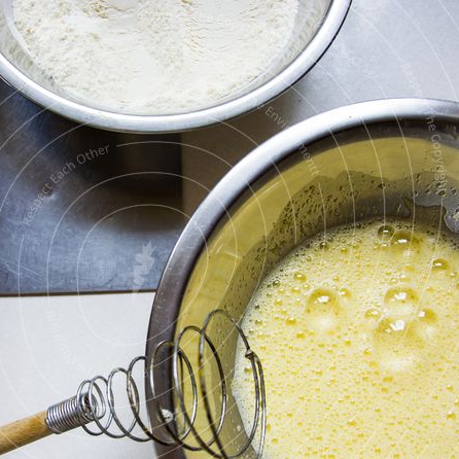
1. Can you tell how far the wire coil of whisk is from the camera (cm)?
65 centimetres
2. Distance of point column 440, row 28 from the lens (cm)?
79 centimetres
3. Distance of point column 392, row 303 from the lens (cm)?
71 centimetres
